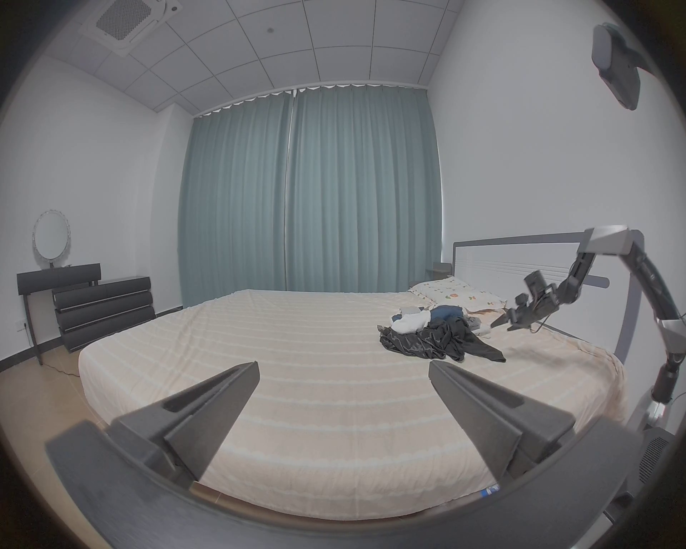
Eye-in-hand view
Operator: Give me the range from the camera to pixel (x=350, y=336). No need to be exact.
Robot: Estimated at 74 centimeters.
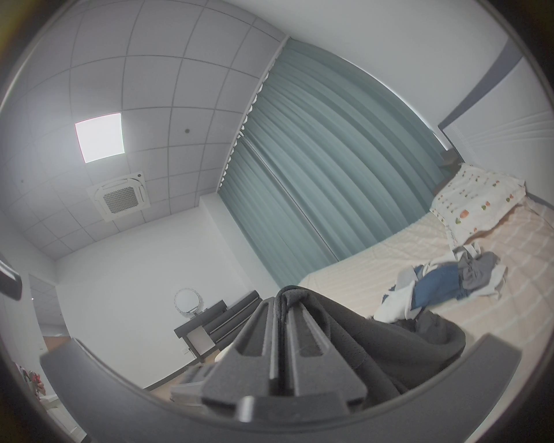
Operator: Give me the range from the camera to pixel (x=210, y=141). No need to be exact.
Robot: Estimated at 218 centimeters.
